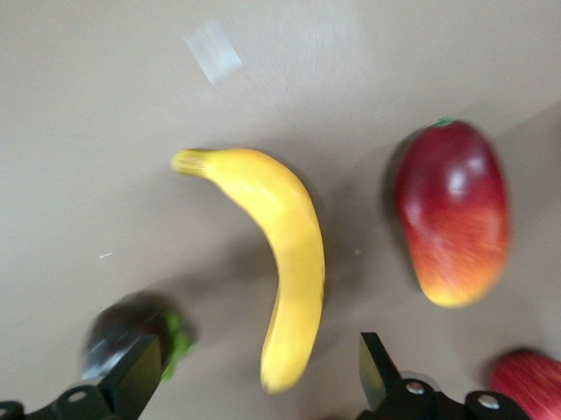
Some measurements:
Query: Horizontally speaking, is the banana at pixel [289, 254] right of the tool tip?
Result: yes
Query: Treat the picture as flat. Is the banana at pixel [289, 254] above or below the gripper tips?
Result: above
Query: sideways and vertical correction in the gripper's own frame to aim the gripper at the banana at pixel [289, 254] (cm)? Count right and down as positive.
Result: [1.4, -3.2]
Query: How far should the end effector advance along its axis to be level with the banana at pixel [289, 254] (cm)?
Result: 5.5
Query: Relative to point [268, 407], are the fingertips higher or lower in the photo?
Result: higher
